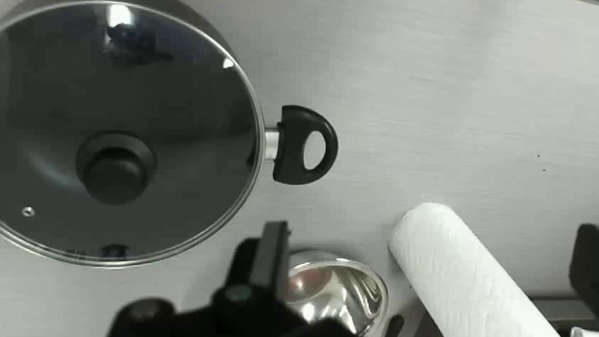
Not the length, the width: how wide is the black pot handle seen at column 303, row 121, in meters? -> Probably around 0.055 meters.
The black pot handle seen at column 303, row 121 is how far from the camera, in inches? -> Looks like 18.8 inches.
